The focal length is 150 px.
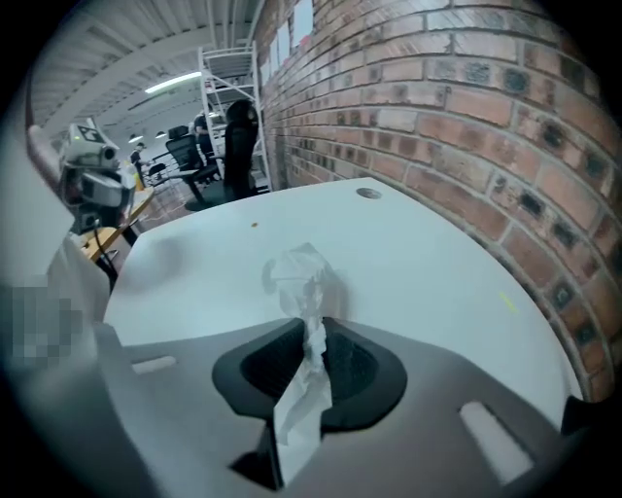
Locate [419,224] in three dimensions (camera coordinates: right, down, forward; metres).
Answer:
(0.186, -0.039, 0.221)

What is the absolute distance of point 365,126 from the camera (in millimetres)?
339

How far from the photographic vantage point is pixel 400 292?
13.3 centimetres

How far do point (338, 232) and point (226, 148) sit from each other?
977 millimetres

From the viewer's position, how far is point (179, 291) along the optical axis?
13.0 centimetres

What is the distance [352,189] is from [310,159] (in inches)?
20.45

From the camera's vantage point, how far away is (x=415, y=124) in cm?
22.1

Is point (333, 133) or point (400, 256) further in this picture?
point (333, 133)

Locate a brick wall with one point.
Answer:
(486, 117)

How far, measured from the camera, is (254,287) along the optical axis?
14.0 cm

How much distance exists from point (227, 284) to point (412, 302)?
0.626ft

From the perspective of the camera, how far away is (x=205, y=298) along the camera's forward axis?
0.13 metres

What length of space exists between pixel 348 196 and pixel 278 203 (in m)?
0.14

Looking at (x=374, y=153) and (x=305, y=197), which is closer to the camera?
(x=305, y=197)

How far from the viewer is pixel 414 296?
0.422 feet

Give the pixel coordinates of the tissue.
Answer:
(303,283)

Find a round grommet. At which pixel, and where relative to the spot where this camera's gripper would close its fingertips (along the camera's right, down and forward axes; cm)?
(367,194), offset (12.9, -16.9, 19.5)

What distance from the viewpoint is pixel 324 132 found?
0.52m

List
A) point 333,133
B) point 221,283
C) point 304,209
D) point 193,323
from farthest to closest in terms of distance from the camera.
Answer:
point 333,133 > point 304,209 > point 221,283 > point 193,323

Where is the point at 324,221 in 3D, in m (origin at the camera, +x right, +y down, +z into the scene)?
(0.018, -0.039, 0.223)
